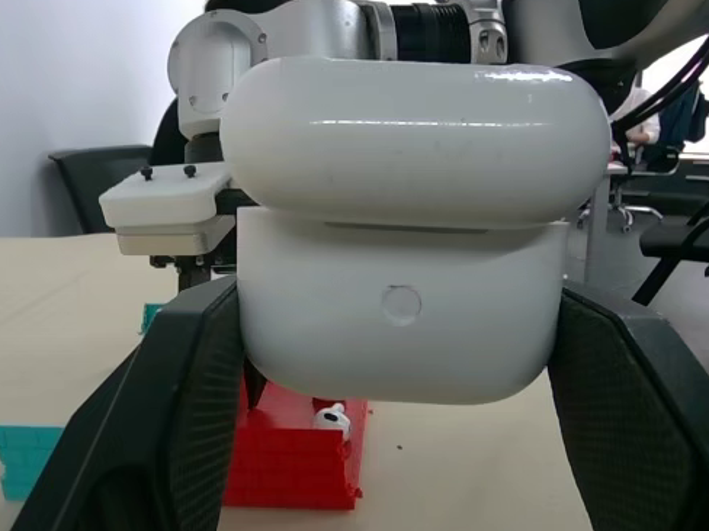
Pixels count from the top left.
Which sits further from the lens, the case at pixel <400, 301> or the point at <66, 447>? the case at pixel <400, 301>
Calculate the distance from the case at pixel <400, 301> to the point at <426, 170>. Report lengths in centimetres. roughly 2.0 centimeters
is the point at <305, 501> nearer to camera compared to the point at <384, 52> yes
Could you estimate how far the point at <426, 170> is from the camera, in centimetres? roughly 7.3 centimeters
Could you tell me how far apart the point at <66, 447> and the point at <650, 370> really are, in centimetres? roughly 6.6 centimeters
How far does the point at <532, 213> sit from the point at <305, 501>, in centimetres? roughly 17.5 centimeters
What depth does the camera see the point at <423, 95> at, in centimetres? roughly 7.4 centimeters
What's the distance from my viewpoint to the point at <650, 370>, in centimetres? roughly 6.5 centimeters
